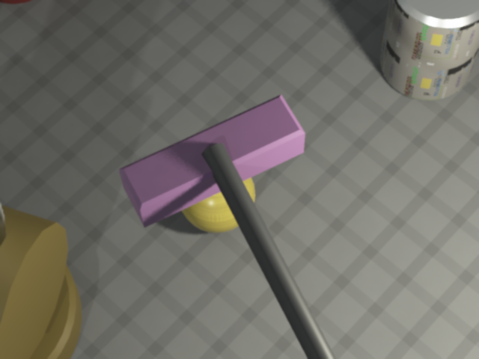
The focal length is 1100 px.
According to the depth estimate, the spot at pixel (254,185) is 81cm from the camera.
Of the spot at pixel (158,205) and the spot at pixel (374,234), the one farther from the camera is the spot at pixel (374,234).
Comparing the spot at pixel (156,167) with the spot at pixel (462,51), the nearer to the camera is the spot at pixel (156,167).
